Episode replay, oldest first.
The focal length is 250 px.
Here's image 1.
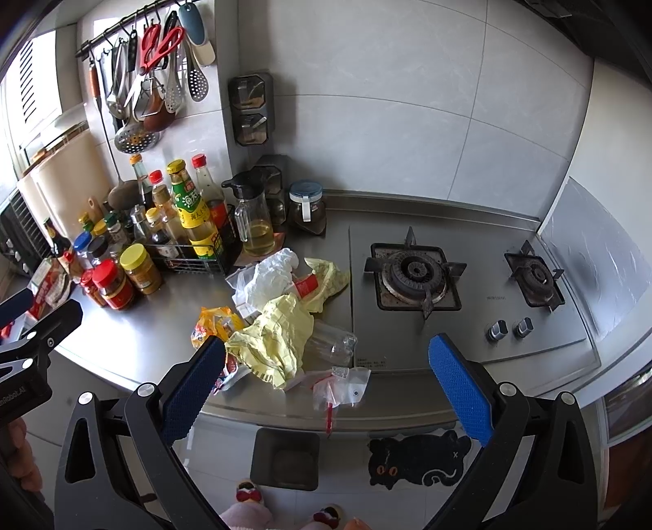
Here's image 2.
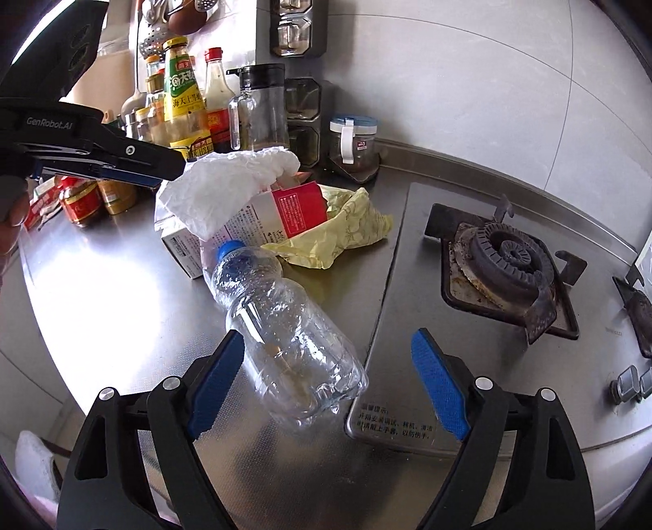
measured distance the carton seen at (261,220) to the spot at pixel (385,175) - 12.4 inches
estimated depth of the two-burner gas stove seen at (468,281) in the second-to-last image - 21.2 inches
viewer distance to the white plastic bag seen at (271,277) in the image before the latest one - 16.1 inches
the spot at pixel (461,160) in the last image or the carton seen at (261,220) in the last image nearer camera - The carton seen at (261,220) in the last image
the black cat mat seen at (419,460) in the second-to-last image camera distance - 33.5 inches
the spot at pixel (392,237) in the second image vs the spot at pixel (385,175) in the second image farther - The spot at pixel (385,175) in the second image
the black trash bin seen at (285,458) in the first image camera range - 28.0 inches
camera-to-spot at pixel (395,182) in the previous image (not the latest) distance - 26.5 inches
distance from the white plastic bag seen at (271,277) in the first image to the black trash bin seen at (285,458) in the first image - 29.4 inches
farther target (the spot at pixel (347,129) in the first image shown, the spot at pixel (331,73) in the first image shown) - The spot at pixel (347,129) in the first image shown
